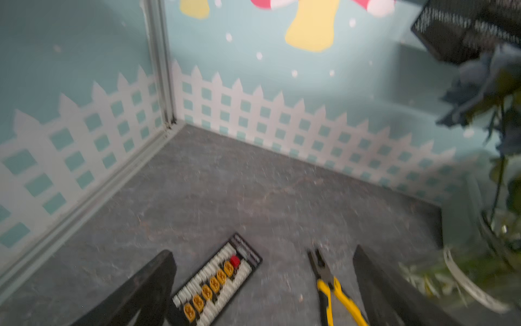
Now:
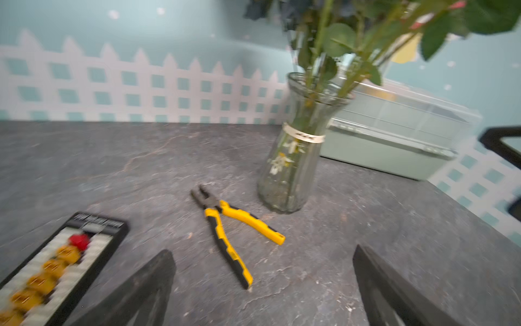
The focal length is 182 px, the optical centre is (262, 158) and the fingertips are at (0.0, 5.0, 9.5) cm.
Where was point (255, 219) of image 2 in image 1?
[365, 322]
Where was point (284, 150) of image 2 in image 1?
[433, 278]
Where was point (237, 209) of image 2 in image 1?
[348, 298]
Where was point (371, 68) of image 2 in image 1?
out of view
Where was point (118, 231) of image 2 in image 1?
[256, 266]
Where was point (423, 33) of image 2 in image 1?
out of view
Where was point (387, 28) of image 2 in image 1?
out of view
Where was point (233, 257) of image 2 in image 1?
out of view
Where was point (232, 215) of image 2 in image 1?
[342, 301]
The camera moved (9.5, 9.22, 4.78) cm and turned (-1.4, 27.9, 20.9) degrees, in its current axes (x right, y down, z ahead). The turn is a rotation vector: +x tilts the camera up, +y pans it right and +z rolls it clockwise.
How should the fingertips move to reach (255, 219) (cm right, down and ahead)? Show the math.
In image 1: (365, 322)
Lens distortion: small
Corrected for the turn = (365, 322) rotated by (1.4, -27.9, -20.9) degrees = (307, 262)
Disparity in x = 307 - 255 = 52 px
Pixels from centre = 307 - 262 = 45 px
Depth = (focal length × move right - pixels from centre × move ahead) / disparity = (182 × 9.5 - 45 × 4.78) / 52 = (1729 - 215.1) / 52 = 1513.9 / 52 = 29.1 cm
Right of the camera ≈ -1.2 cm
Down from the camera ≈ 9.2 cm
Offset = (right, down, depth) - fingertips = (-1.2, 9.2, 29.1) - (0.0, 5.0, 9.5) = (-1.2, 4.2, 19.6) cm
Between the fingers? no
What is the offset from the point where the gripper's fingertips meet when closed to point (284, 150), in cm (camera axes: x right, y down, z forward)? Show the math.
In image 1: (433, 278)
Lens distortion: small, but non-square pixels can throw off triangulation
Depth by eye ≈ 29.0 cm
Right of the camera = (x - centre x) × depth / focal length = (284 - 262) × 29.0 / 182 = 3.5 cm
Down from the camera = (y - centre y) × depth / focal length = (150 - 158) × 29.0 / 182 = -1.3 cm
Offset = (right, down, depth) - fingertips = (3.5, -1.3, 29.0) - (0.0, 5.0, 9.5) = (3.5, -6.3, 19.5) cm
Between the fingers? no
